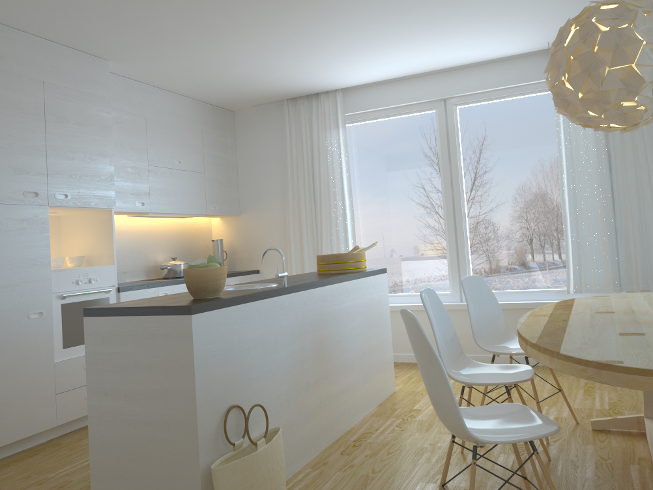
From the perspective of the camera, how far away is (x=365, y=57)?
475cm

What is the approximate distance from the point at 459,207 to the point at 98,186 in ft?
10.3

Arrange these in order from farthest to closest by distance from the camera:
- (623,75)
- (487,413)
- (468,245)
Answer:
(468,245) → (623,75) → (487,413)

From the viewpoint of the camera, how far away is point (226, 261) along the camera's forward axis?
639 centimetres

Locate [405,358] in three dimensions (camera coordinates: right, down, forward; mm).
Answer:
(746, 1070, 5548)

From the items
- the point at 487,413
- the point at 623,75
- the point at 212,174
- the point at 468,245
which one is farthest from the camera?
the point at 212,174

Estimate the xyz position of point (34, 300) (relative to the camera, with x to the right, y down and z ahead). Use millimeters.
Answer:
(-1878, 352, 3743)

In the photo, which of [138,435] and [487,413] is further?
[138,435]

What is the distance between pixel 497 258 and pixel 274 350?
299cm

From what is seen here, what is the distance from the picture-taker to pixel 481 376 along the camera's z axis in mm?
2922

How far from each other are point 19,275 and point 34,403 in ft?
2.67

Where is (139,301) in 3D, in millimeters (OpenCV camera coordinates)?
(-889, 267, 2773)

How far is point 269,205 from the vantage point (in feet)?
20.2

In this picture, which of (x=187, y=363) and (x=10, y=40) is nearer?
(x=187, y=363)

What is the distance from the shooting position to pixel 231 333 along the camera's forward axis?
8.50 feet

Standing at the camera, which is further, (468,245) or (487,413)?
(468,245)

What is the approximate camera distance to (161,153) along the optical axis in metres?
5.20

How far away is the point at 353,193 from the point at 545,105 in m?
1.98

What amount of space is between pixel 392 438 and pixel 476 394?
1081 mm

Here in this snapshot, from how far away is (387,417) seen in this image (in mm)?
3873

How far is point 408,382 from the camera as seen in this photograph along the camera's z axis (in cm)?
477

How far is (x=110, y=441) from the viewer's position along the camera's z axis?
8.37ft

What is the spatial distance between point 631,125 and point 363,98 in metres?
3.32
